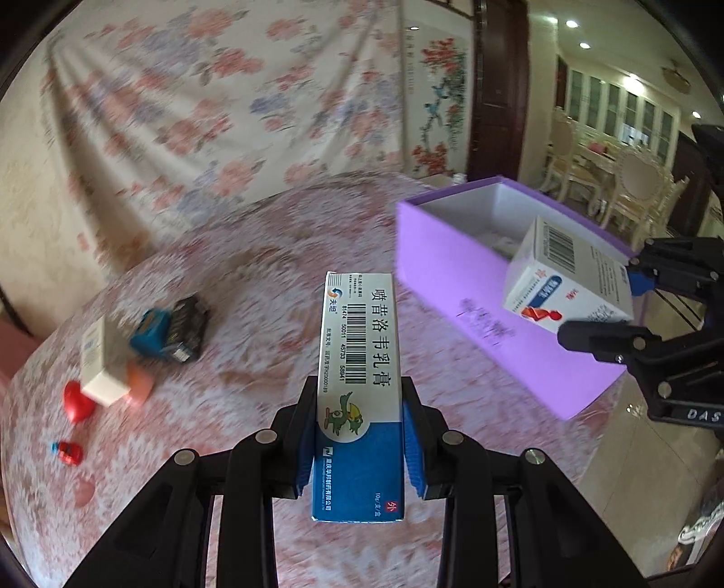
Say someone nudges the white box @ [559, 278] straight toward the middle of the picture. Would it slide right or left? -> left
In a list sorted by increasing x-coordinate, would an object exactly at the image centre come before or after the white box @ [559, 278]? -> before
